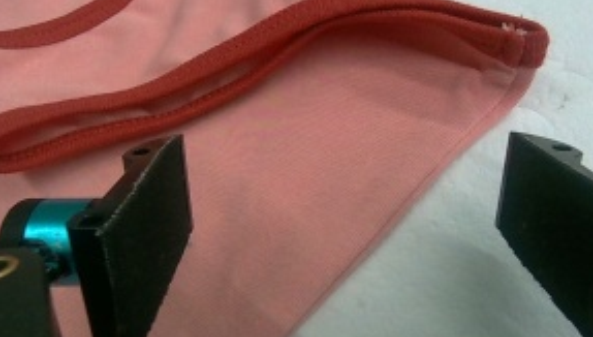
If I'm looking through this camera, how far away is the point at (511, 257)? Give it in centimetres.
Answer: 10.5 centimetres
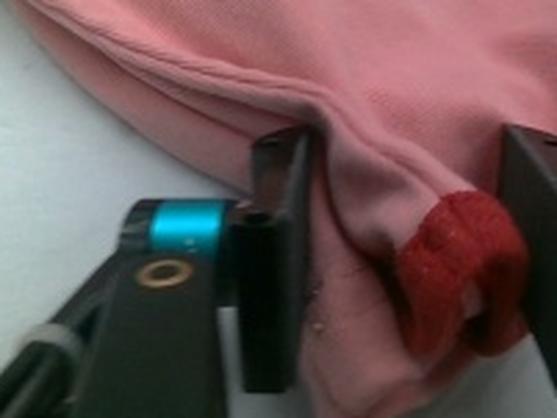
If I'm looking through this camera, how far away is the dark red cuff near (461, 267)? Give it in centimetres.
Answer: 7.0 centimetres
